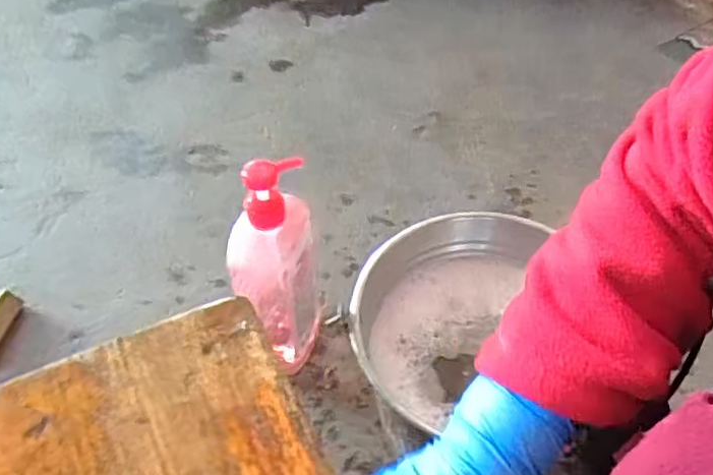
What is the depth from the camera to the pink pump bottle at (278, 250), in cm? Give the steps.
Edge pixels: (269, 159), (289, 371)
Real span parallel to the image plane ≈ 21.3 cm
Span in pixels = √((289 - 269)² + (371 - 159)²) = 213 px
Focal length ≈ 650 px
Depth = focal length × real span / span in pixels = 650 × 21.3 / 213 = 65.0 cm
